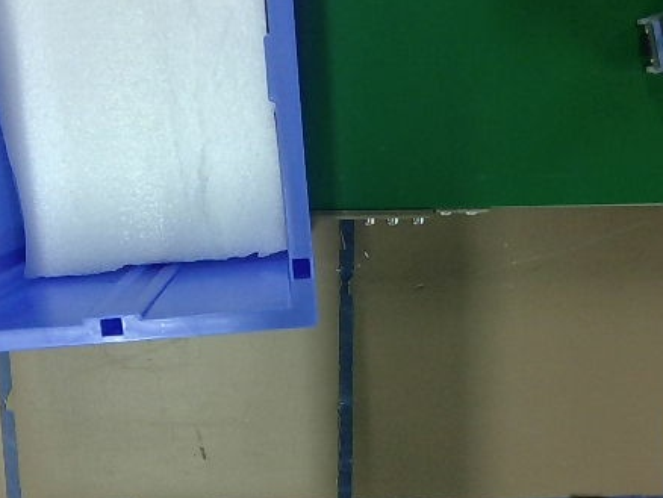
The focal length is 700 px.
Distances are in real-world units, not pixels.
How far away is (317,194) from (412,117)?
67mm

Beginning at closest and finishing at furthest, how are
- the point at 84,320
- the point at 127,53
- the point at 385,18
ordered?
the point at 84,320 → the point at 385,18 → the point at 127,53

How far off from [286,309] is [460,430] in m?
0.225

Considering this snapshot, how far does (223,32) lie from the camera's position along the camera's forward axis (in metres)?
0.413

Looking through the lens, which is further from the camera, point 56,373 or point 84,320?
point 56,373

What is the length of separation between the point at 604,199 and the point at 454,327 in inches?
5.36

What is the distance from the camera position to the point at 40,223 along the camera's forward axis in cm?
42.3

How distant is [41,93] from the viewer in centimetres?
41.1

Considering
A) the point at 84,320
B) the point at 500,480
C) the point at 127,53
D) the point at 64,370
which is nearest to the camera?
the point at 84,320

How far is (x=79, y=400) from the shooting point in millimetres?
480

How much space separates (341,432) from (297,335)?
0.078 m

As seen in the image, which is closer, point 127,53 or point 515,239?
point 127,53

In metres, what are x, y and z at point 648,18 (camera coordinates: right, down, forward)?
(0.170, -0.123, 0.389)

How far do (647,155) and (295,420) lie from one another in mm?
280

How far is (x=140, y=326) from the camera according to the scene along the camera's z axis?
0.331 metres

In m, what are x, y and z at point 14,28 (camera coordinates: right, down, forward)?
(-0.186, -0.130, 0.405)

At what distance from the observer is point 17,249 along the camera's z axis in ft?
1.416

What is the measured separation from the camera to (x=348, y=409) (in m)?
0.494

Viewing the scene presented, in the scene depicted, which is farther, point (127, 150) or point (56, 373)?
point (56, 373)

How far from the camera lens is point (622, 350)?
19.72 inches

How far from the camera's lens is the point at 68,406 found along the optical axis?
18.91 inches

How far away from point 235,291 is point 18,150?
164 millimetres

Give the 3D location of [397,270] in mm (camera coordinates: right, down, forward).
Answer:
(44, 14, 480)
